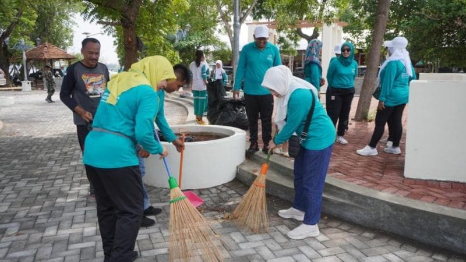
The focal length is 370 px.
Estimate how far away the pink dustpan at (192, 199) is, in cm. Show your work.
Opposite edges: (184, 190), (199, 206)
Physical span ~ 23.5 cm
Apparent span = sqrt((199 - 184)**2 + (206 - 190)**2) = 22 px
Depth = focal length * physical span / apparent span = 370 * 23.5 / 22 = 395.2 cm
